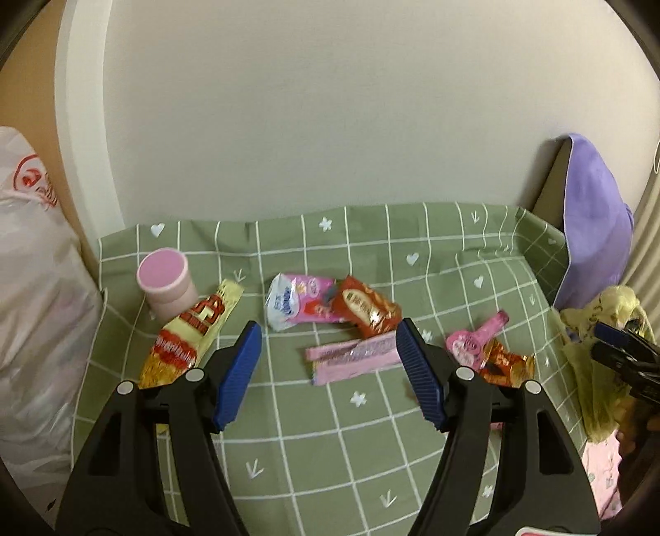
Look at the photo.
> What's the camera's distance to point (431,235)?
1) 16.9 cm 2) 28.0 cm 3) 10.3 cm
2
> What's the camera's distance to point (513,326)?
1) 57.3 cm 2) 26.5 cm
2
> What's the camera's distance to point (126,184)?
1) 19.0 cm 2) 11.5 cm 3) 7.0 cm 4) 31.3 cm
1
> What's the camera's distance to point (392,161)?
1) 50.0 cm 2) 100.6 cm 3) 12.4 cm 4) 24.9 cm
4
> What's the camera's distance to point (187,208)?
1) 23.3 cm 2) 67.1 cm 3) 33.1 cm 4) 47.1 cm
1
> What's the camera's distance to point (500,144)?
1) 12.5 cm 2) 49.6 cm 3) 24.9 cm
3
